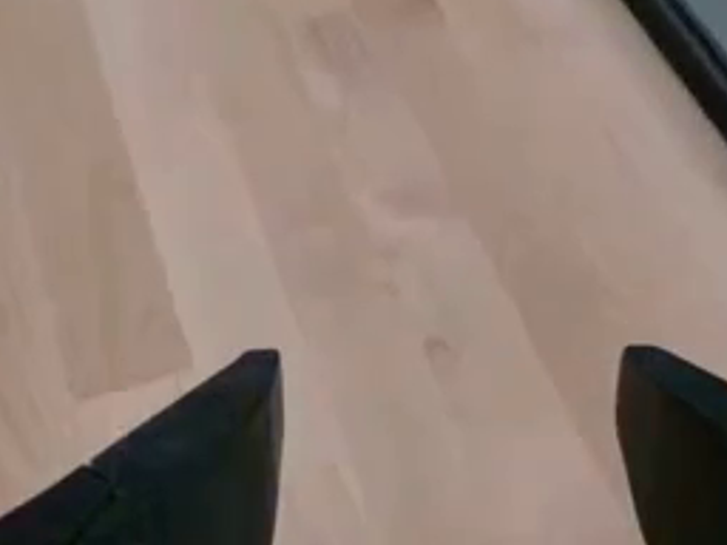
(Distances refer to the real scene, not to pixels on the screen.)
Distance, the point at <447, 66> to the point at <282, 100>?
roughly 9.3 cm
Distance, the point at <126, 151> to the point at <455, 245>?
roughly 15.5 cm
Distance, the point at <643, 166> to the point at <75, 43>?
roughly 29.0 cm
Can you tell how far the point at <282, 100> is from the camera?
I'd say 44.7 cm.
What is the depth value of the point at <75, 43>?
44.4 cm, roughly.
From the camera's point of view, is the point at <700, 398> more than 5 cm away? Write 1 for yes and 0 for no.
1
